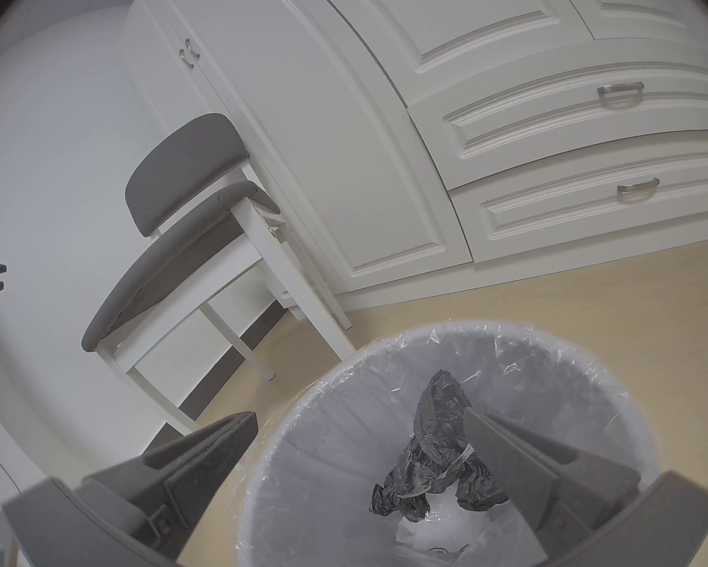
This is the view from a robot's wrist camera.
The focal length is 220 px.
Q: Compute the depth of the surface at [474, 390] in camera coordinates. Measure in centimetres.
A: I'd say 14.2 cm.
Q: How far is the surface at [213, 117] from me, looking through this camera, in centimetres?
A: Depth: 47.6 cm.
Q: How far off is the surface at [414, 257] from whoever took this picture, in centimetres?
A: Roughly 56.7 cm from the viewpoint.
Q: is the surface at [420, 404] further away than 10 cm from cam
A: yes
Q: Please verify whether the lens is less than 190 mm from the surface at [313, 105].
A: no
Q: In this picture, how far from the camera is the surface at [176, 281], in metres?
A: Looks like 0.237 m.
